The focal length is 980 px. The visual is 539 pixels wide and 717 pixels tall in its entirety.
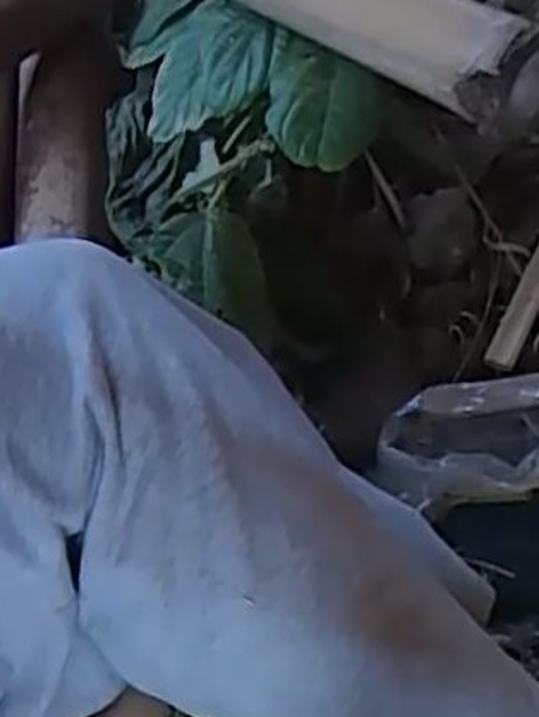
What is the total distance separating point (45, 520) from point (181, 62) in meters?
0.376

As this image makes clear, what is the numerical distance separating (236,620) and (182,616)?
0.090 ft

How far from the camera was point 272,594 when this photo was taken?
1.573ft

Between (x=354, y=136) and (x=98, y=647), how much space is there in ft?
1.077

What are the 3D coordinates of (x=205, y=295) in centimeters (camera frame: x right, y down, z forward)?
(-4.0, -3.7, 59.7)

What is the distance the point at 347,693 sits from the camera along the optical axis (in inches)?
18.97

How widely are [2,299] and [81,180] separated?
255 millimetres

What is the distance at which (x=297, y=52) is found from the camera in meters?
0.636

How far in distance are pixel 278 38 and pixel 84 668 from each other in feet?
1.344

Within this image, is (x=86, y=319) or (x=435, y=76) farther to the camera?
(x=435, y=76)

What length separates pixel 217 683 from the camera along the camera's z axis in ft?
1.633

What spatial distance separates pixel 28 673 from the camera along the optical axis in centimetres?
50.1

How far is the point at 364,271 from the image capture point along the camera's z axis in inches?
30.51

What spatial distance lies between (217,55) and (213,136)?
0.172 ft

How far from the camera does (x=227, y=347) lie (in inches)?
21.85

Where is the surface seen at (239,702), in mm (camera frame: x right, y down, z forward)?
(-16, 180, 498)

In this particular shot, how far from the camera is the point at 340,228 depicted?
2.525 ft

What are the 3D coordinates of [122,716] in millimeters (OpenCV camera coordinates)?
(-89, 217, 570)

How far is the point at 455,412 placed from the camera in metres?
0.703
